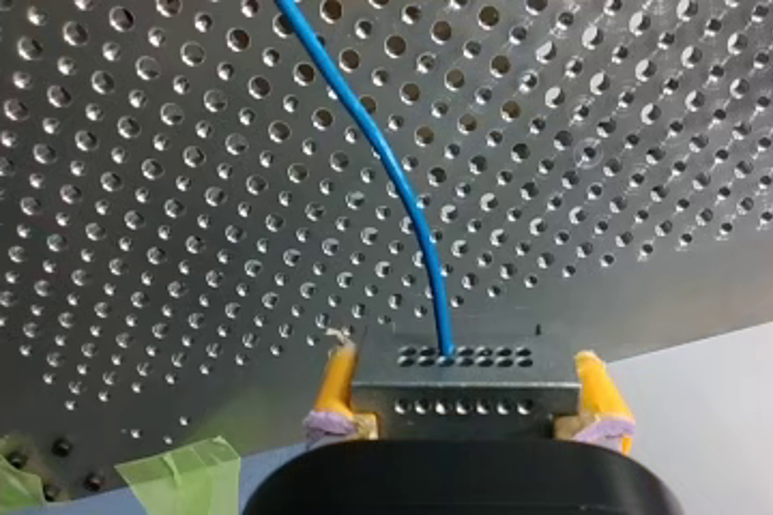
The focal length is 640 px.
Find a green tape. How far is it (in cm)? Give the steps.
Pixel: (185, 481)
Edge pixels: (123, 476), (237, 476)
Size in pixels = 237 - 123 = 114 px
Actual size: about 6.8 cm
Distance = focal length * actual size / size in pixels = 640 * 6.8 / 114 = 38.2 cm
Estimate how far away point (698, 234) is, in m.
0.322
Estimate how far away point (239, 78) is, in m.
0.268
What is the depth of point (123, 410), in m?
0.358
